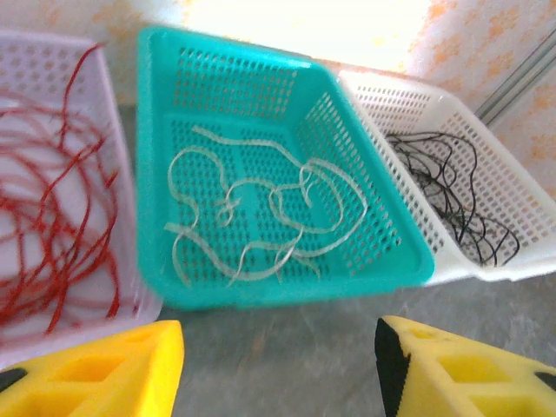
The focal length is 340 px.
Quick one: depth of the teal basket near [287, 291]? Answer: 9.6in
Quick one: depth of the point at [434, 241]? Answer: 14.0in
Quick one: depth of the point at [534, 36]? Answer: 23.6in
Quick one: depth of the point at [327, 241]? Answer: 16.7in
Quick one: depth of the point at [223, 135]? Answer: 19.0in
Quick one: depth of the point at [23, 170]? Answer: 13.4in
